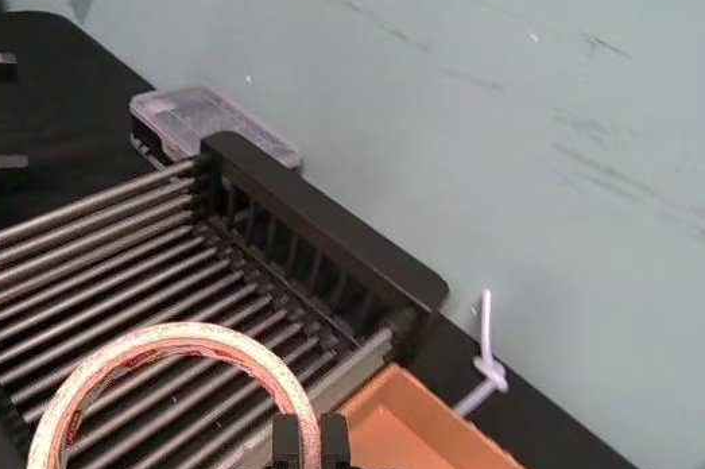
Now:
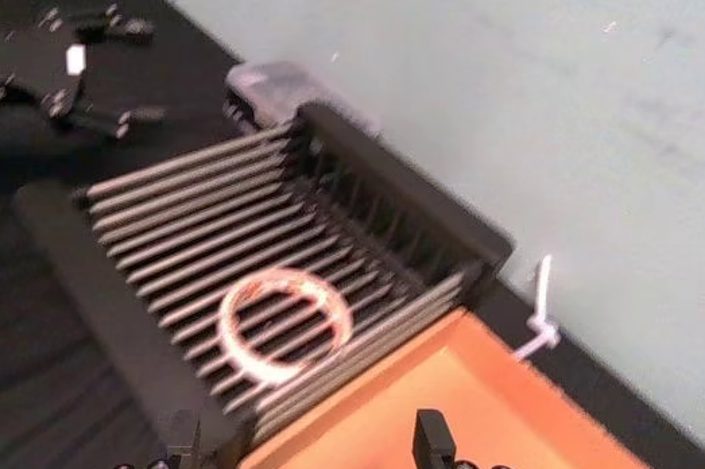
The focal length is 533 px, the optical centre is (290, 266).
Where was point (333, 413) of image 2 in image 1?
out of view
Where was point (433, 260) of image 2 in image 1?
[362, 307]
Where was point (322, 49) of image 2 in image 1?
[234, 71]
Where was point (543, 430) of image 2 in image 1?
out of view
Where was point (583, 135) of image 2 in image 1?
[514, 158]
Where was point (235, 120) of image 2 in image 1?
[142, 154]
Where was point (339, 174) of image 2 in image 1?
[253, 212]
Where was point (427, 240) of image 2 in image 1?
[354, 285]
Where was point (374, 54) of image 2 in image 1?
[287, 76]
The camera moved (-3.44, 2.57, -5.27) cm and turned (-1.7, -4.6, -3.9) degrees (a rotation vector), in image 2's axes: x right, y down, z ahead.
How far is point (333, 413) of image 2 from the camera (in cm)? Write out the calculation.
Same point in image 1: out of view, so can't triangulate
Depth ≈ 32.2 cm
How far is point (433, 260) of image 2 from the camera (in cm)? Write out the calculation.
Same point in image 1: (362, 307)
Lens distortion: small
With the camera's turn undone = (362, 307) rotated by (1.7, 4.6, 3.9) degrees = (403, 298)
Disparity in y = 298 - 260 = 38 px
Pixels from centre = 298 - 266 = 32 px
Depth = (focal length * move down - pixels from centre * move ahead) / disparity = (533 * 2.57 - 32 * (-5.27)) / 38 = (1369.81 - (-168.64)) / 38 = 1538.45 / 38 = 40.5 cm
